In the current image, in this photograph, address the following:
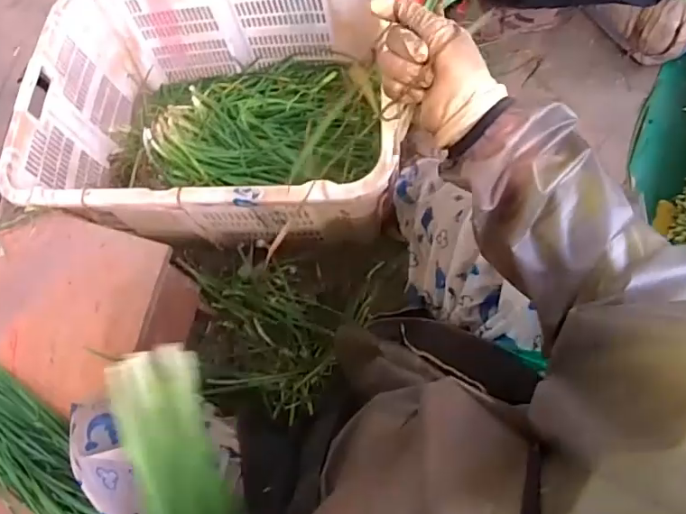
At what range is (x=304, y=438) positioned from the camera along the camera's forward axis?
0.60 metres

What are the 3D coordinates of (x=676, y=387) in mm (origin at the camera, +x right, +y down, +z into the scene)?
(161, 70, 231)

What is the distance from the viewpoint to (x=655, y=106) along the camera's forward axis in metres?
1.08

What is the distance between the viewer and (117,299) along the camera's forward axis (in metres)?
0.77

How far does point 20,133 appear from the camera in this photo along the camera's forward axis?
86.5 cm

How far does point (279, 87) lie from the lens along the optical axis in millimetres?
1129

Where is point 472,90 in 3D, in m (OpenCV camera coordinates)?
(0.095, -0.119, 0.383)

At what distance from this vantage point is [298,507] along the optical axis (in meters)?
0.52

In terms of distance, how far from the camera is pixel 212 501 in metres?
0.43

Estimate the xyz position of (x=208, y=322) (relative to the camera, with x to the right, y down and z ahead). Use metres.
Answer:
(-0.265, 0.134, 1.075)

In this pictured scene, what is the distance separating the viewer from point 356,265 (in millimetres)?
1103

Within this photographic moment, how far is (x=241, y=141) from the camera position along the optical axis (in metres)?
1.03

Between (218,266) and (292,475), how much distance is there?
1.956ft

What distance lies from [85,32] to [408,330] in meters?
0.95
